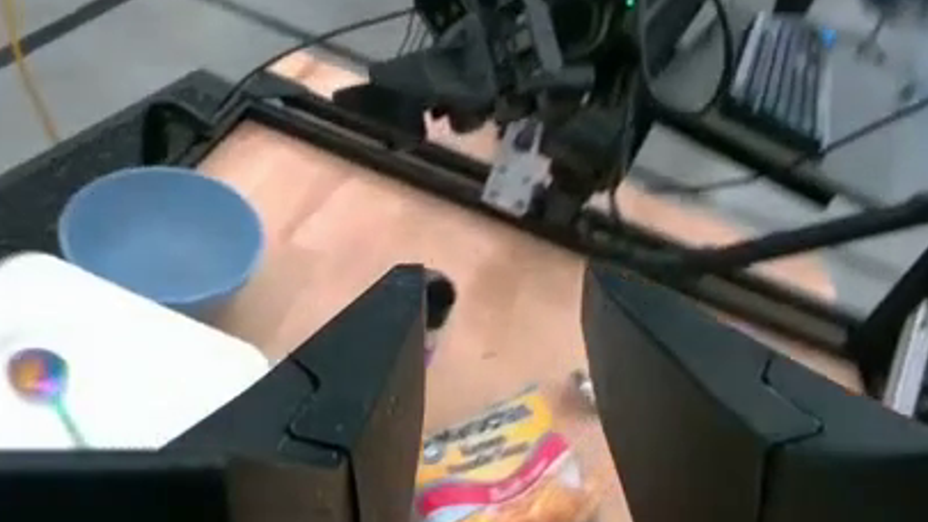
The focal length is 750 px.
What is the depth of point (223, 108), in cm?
81.3
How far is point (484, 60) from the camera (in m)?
0.483
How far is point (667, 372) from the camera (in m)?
0.076
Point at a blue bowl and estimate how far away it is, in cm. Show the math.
Position in the image: (156, 225)
Endpoints: (76, 195), (254, 269)
Size in the image = sqrt((254 - 76)^2 + (269 - 195)^2) = 193 px
Real size ≈ 14.9 cm
Depth = focal length * real size / size in the image = 750 * 14.9 / 193 = 57.9 cm
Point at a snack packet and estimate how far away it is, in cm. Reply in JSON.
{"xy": [502, 488], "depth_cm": 50.6}
